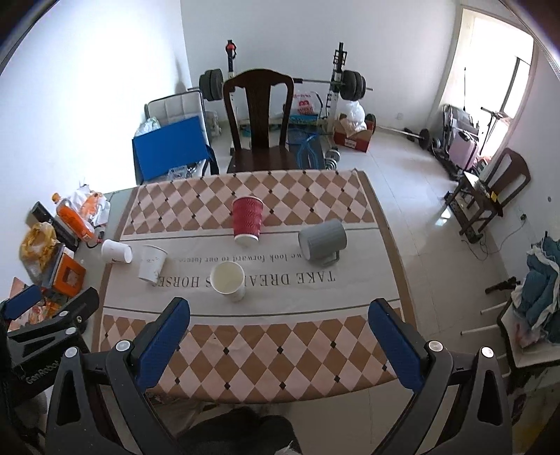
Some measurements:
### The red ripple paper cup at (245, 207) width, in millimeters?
About 76 mm.

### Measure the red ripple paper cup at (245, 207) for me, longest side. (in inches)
About 5.3 in.

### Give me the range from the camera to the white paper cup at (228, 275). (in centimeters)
About 45.1 cm.

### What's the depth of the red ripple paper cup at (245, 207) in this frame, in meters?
About 0.554 m.

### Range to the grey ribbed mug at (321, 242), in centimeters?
About 50.5 cm.

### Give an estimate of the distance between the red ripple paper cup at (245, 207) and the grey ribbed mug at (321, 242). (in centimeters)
About 21.3 cm.

